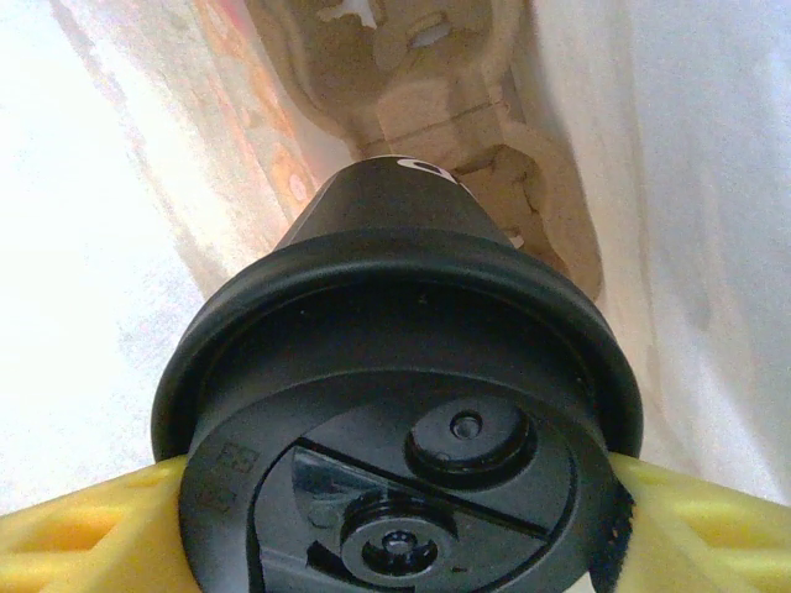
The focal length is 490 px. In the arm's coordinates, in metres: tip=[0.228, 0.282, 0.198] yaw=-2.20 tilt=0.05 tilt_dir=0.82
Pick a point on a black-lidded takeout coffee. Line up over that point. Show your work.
Black-lidded takeout coffee: pixel (396, 371)
Where the gripper would land: (397, 481)
Gap right in the picture ≈ 0.000 m
Gap up in the picture ≈ 0.037 m
Picture right, in the arm's axes = (cos(yaw), sin(yaw)) = (cos(-2.20), sin(-2.20)) = (-0.589, -0.808)
Picture up, in the arm's axes = (-sin(yaw), cos(yaw)) = (0.808, -0.589)
Move = gap right × picture right + gap up × picture up = 0.000 × (-0.589, -0.808) + 0.037 × (0.808, -0.589) = (0.030, -0.022) m
New position = tip + move = (0.228, 0.282) + (0.030, -0.022) = (0.258, 0.260) m
Distance to move = √(0.030² + (-0.022)²) = 0.037 m
Lined up before the move (within 0.02 m)? 0.037 ≥ 0.02, so no
